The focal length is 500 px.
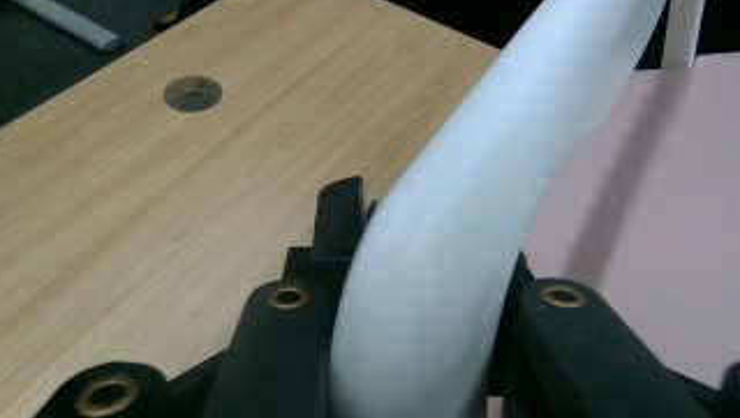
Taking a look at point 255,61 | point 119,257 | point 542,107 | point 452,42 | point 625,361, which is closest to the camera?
point 625,361

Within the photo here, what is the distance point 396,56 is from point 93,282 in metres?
0.346

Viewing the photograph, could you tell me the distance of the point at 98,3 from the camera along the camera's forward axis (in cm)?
160.8

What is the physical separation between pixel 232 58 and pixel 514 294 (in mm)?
453

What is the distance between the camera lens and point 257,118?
43.3 centimetres

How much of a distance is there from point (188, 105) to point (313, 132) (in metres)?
0.113

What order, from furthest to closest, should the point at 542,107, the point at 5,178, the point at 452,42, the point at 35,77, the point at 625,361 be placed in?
1. the point at 35,77
2. the point at 452,42
3. the point at 5,178
4. the point at 542,107
5. the point at 625,361

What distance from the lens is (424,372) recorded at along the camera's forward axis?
0.071m

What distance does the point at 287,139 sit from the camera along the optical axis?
1.384 ft

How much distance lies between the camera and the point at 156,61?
0.465 meters

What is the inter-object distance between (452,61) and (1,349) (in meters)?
0.444

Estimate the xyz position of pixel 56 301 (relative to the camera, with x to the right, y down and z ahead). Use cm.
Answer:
(-19.8, 5.8, 30.9)

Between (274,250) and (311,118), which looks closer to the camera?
(274,250)

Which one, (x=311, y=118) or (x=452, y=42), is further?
(x=452, y=42)

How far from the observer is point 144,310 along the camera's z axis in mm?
312

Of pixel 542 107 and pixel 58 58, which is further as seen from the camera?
pixel 58 58

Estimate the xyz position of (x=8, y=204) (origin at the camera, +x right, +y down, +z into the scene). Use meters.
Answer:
(-0.256, -0.003, 0.349)

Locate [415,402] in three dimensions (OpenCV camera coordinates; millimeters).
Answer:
(6, 28, 71)

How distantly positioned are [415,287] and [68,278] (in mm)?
321

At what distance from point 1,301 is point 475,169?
340 millimetres

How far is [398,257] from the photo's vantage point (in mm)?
74

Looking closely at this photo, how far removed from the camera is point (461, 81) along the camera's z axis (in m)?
0.498

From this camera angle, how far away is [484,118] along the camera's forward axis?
83mm
